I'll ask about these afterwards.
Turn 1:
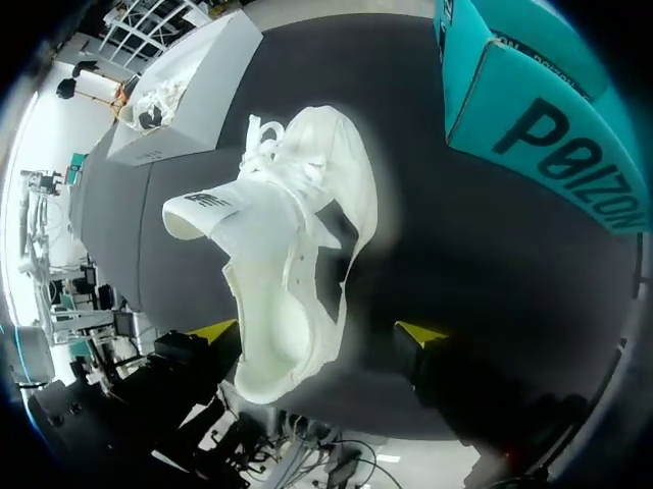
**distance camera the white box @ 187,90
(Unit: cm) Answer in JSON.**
{"result_cm": 19.9}

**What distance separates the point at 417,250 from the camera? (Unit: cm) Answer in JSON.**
{"result_cm": 20.8}

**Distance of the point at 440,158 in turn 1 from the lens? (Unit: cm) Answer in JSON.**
{"result_cm": 19.7}

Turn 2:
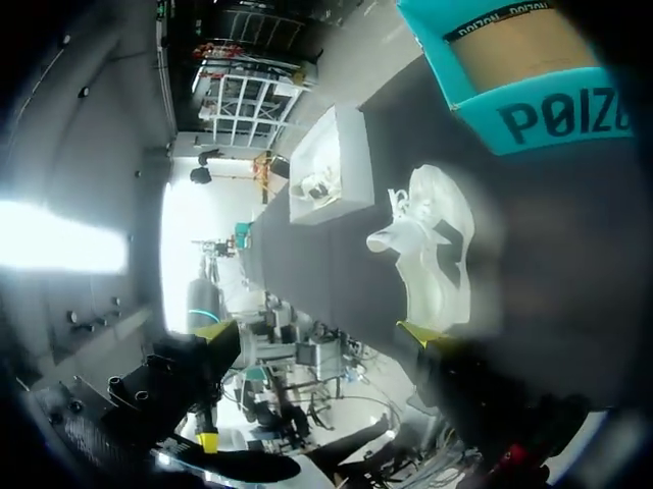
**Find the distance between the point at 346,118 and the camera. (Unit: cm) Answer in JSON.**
{"result_cm": 50.5}

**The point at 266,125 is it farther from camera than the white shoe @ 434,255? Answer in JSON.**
{"result": true}

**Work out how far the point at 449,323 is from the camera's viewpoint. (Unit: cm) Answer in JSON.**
{"result_cm": 28.4}

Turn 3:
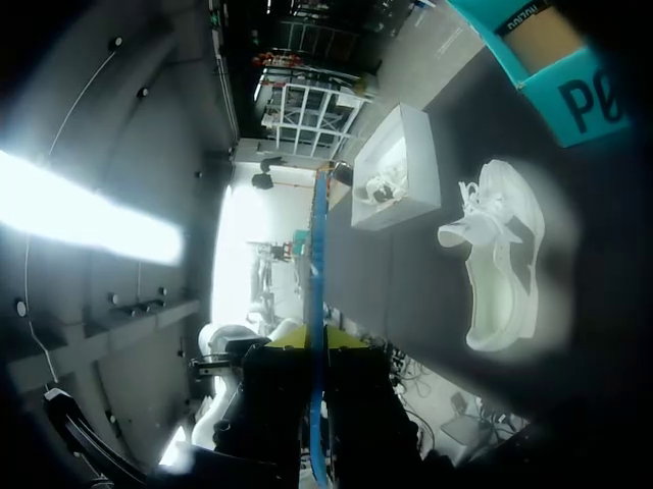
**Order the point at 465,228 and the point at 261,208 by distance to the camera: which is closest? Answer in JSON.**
{"result": "point at 465,228"}

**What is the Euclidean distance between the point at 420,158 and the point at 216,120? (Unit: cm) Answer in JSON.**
{"result_cm": 456.2}

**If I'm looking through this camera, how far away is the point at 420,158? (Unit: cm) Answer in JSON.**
{"result_cm": 44.1}

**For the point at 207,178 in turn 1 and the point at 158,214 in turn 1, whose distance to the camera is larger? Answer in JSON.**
{"result": "point at 158,214 in turn 1"}

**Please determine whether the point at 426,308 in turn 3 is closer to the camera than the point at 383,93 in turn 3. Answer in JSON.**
{"result": true}

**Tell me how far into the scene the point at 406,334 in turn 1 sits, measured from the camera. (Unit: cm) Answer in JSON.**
{"result_cm": 8.8}

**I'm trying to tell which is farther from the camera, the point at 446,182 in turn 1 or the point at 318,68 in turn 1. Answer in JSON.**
{"result": "point at 318,68 in turn 1"}

